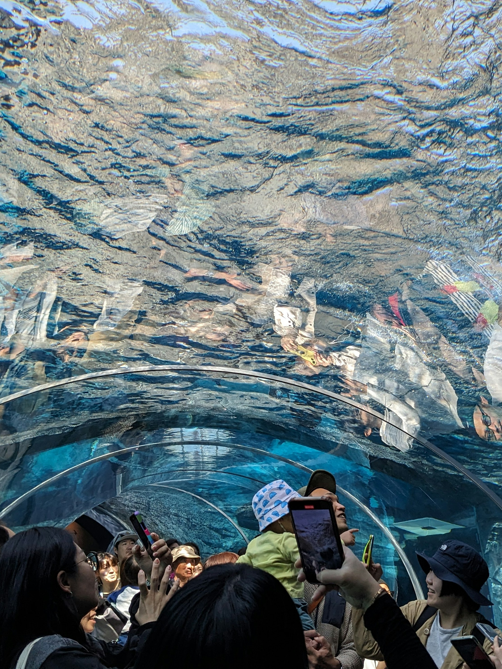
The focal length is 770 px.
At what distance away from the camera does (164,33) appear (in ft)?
17.8

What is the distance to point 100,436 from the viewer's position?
1460 cm

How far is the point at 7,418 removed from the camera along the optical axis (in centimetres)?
1138

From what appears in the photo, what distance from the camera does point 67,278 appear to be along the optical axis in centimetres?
868

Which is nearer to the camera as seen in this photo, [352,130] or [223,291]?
[352,130]

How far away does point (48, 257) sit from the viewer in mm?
8179

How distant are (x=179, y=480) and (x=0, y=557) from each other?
17.9m

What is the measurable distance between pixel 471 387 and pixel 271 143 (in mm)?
3895

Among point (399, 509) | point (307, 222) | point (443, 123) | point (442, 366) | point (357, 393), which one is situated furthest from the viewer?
point (399, 509)

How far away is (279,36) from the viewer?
5340mm

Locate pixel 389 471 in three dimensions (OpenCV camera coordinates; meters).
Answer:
(2.33, 2.29, 12.77)

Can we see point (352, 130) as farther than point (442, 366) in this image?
No

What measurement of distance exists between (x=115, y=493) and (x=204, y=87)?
13450 millimetres

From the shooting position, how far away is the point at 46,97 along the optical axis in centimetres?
605

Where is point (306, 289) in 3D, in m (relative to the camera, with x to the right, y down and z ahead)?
(0.63, -0.51, 8.69)

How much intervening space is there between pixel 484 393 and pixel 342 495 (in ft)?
24.7

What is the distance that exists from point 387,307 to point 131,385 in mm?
5699

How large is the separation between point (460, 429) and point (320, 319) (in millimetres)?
2281

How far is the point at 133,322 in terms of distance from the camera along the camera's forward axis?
10127 millimetres

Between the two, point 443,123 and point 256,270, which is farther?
point 256,270

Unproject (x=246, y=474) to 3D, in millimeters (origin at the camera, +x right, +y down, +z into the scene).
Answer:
(-95, 3386, 18551)

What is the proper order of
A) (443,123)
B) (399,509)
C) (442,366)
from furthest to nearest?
(399,509) → (442,366) → (443,123)

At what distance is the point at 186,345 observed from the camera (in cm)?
1104
